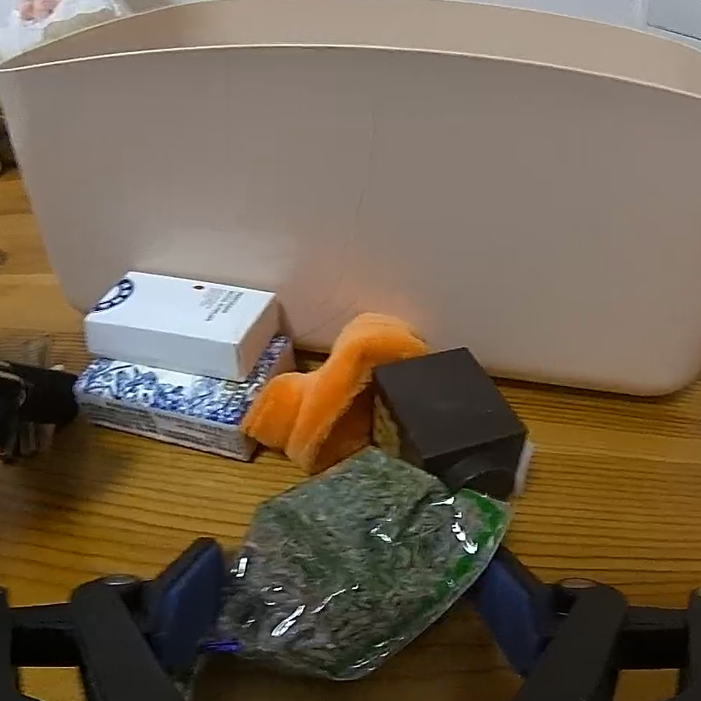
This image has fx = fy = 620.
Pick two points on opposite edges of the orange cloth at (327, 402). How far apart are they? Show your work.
True size ≈ 5.7 cm
Edges: (285, 455), (395, 317)
Apparent size = √((395 − 285)² + (455 − 317)²) = 176 px
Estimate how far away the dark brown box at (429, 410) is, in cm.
18.1
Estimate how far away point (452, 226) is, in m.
0.18
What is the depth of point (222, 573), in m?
0.12
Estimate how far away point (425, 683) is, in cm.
14.5
